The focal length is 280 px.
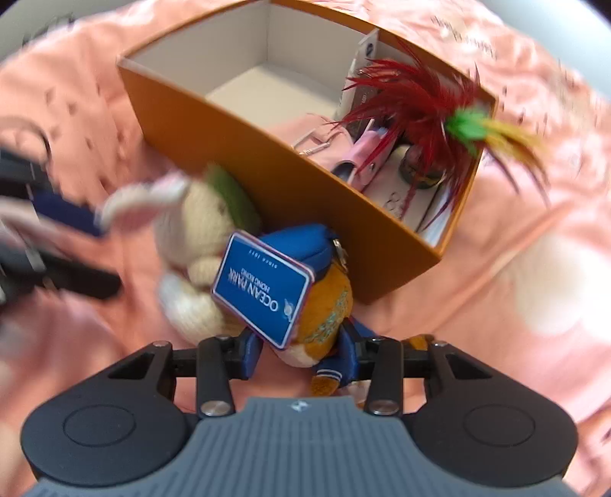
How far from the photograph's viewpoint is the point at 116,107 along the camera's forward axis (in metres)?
0.265

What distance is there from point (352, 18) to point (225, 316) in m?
0.330

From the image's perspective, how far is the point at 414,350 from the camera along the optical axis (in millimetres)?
92

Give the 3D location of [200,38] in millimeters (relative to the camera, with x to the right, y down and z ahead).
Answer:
(-112, -242, 233)

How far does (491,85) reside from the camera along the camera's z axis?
38.3 cm

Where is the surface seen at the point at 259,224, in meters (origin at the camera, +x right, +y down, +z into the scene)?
(-0.035, -0.027, 0.234)

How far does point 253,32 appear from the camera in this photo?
288 mm

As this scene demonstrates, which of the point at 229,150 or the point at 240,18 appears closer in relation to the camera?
the point at 229,150

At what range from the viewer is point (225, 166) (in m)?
0.221

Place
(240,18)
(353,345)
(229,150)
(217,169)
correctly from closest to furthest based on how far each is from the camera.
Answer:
(353,345) < (229,150) < (217,169) < (240,18)

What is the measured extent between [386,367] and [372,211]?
97 millimetres

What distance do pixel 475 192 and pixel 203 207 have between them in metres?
0.287

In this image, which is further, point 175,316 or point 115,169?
point 115,169

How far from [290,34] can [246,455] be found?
41.0 cm

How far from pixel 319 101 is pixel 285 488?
399 millimetres

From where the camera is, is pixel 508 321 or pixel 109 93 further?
pixel 109 93

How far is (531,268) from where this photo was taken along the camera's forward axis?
0.188 m

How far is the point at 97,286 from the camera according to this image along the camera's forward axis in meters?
0.122

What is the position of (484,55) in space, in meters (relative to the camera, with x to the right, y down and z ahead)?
(0.405, -0.448, 0.415)

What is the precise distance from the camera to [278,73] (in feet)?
1.185

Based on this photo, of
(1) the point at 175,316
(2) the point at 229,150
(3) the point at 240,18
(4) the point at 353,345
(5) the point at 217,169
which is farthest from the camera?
(3) the point at 240,18

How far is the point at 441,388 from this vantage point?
6.1 centimetres

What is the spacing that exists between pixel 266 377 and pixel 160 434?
0.173 metres
